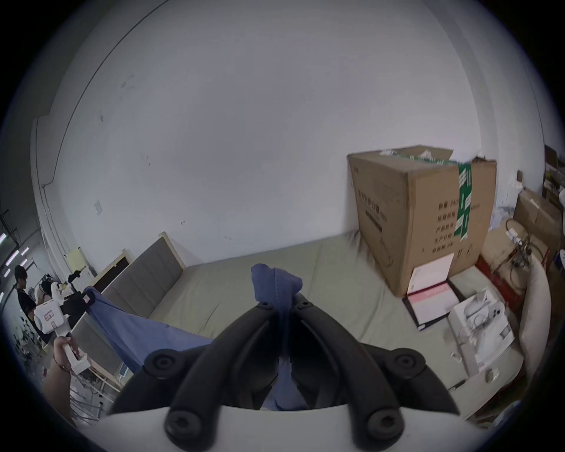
> Give the depth of the spot at [219, 89] relative to the camera. Measure in mm.
742 millimeters
> Compare the depth of the spot at [180, 152] and the spot at [350, 271]. Which is farther?
the spot at [180, 152]
> Is the spot at [395, 335] more in the foreground than the spot at [364, 111]?
yes
> distance camera the spot at [307, 115]
Measure in mm.
800 millimeters
> what depth is the spot at [291, 228] at
Measure in mm.
1118 millimeters
